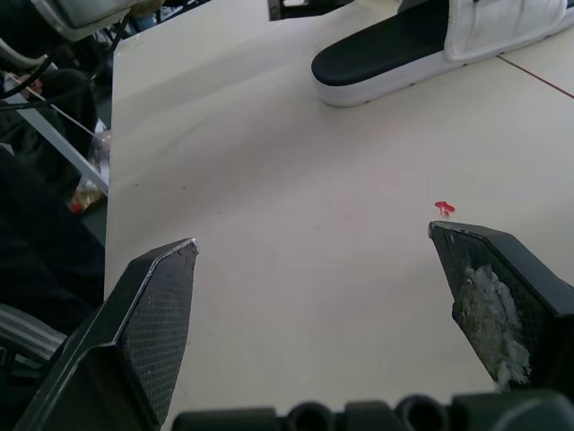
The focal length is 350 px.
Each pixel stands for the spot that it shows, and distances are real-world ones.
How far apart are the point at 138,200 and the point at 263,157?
0.124m

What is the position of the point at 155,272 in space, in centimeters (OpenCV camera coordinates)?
(-2.9, 1.2, 7.6)

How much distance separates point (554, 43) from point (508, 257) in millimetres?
325

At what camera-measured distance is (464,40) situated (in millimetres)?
279

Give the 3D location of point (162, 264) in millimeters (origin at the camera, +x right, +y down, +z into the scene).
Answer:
(-29, 11, 80)

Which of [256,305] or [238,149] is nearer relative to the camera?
[256,305]

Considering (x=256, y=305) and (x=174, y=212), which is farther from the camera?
(x=174, y=212)

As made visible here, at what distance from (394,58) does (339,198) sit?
0.457ft

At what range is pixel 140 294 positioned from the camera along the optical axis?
0.226ft

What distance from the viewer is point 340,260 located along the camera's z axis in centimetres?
22.7

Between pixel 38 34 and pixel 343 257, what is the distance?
297mm

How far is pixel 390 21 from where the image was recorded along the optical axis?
0.337m

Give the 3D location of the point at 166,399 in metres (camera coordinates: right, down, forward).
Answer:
(-0.026, 0.039, 0.074)

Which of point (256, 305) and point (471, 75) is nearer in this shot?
point (256, 305)

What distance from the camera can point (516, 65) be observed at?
0.953ft

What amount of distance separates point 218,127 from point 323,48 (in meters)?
0.154

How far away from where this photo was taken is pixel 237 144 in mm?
336

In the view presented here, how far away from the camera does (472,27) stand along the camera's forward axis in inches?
10.74

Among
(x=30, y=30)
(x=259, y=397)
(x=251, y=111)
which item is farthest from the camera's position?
(x=251, y=111)

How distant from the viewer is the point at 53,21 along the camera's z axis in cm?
26.9

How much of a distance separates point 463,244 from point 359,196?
177mm

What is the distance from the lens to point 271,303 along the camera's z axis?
0.221 m

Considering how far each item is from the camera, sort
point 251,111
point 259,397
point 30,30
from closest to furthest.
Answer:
point 259,397, point 30,30, point 251,111
